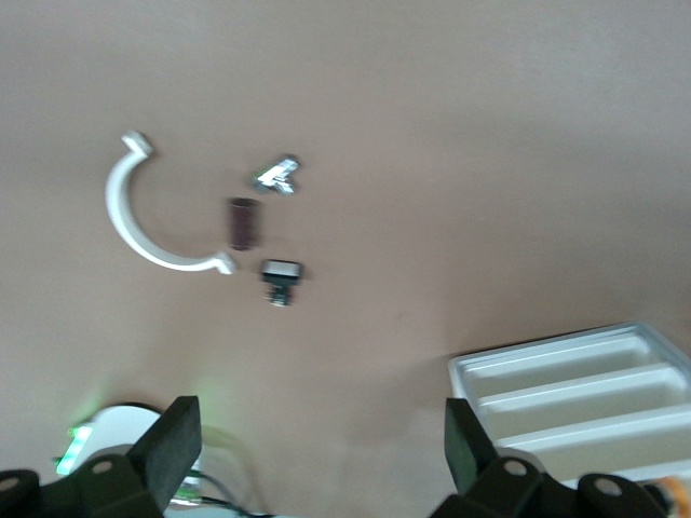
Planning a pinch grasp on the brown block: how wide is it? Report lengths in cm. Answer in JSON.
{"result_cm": 3.5}

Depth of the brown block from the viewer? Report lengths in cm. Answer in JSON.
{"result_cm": 51.3}

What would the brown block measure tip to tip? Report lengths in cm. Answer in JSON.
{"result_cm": 6.6}

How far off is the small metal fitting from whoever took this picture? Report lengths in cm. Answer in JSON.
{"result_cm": 49.0}

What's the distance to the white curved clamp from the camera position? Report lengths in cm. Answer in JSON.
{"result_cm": 52.4}

